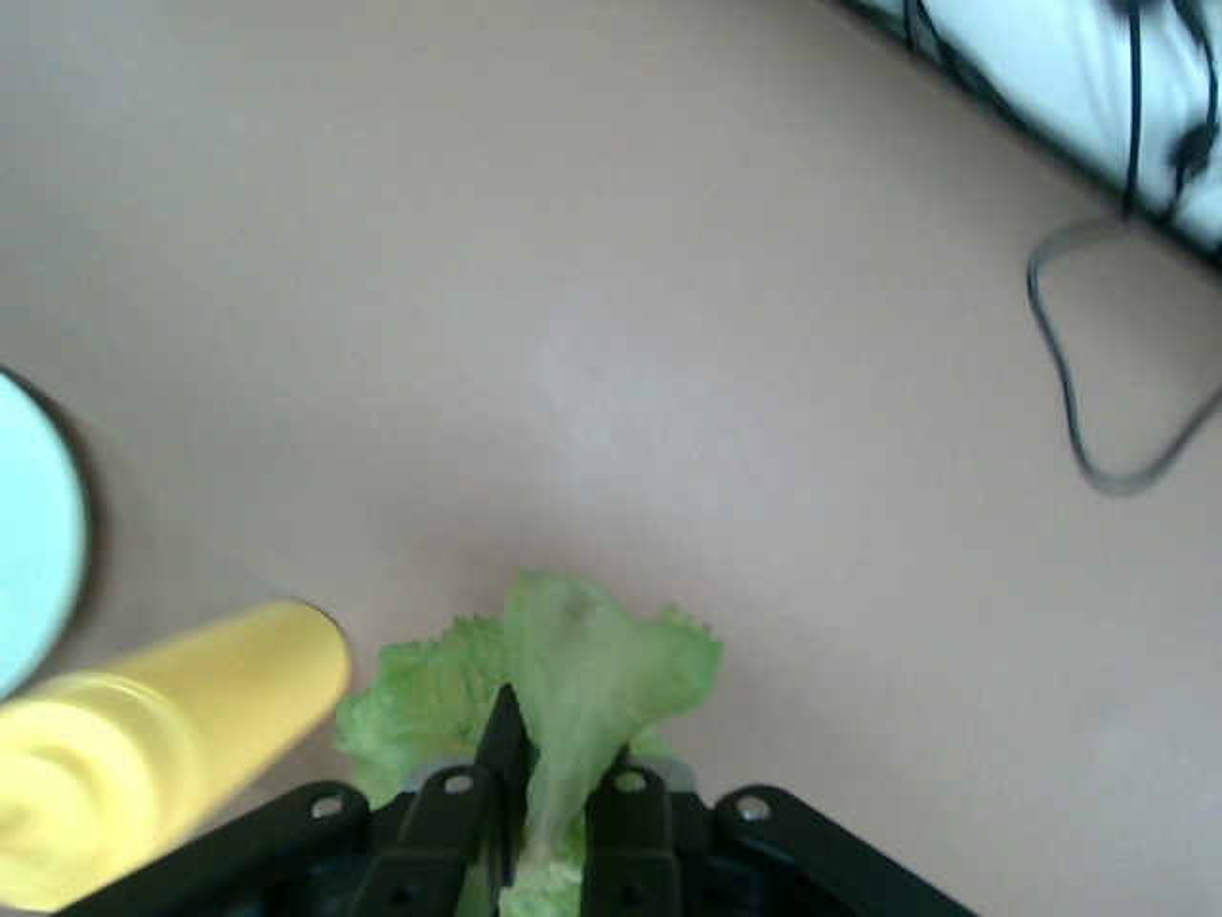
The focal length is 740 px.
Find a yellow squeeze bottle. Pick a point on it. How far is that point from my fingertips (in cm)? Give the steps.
Where the fingertips would meet: pixel (567, 731), depth ~ 16.4 cm
Yellow squeeze bottle: pixel (125, 753), depth ~ 21.3 cm
Forward = object depth - fingertip depth = 21.3 - 16.4 = 4.9 cm
Right of the fingertips ~ -13.2 cm
Down from the fingertips ~ 2.5 cm
Straight-line distance = sqrt(forward**2 + right**2 + down**2) = sqrt(4.9**2 + (-13.2)**2 + 2.5**2) = 14.3 cm
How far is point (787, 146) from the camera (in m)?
0.38
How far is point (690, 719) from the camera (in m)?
0.37
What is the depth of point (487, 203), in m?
0.38
